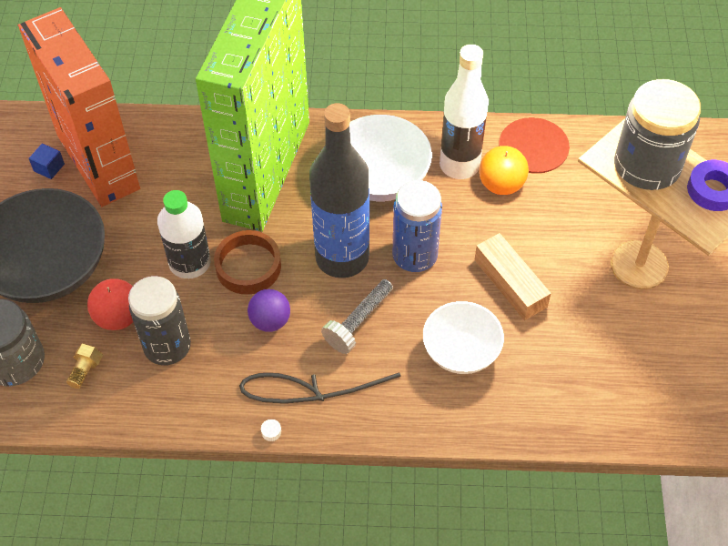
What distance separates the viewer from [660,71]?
289.3cm

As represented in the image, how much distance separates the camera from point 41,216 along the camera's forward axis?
159.7 centimetres

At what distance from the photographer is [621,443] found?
1.43 meters

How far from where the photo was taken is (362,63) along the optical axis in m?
2.91

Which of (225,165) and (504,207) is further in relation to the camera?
(504,207)

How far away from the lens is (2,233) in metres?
1.58

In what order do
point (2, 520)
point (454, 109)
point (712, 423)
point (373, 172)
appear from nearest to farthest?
point (712, 423) → point (454, 109) → point (373, 172) → point (2, 520)

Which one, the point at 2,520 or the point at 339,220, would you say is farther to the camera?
the point at 2,520

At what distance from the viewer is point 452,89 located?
5.058 ft

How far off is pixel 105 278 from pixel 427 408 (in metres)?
0.48

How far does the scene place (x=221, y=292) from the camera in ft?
5.11

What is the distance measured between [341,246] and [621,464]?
454 mm

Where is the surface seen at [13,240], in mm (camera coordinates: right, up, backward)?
(-491, 45, -1587)

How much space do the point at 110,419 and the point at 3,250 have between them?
30.5 centimetres

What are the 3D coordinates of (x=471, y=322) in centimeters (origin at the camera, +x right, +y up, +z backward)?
(14.4, -6.6, -151.5)

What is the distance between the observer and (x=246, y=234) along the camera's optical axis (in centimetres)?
158.2

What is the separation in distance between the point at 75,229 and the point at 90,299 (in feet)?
0.49
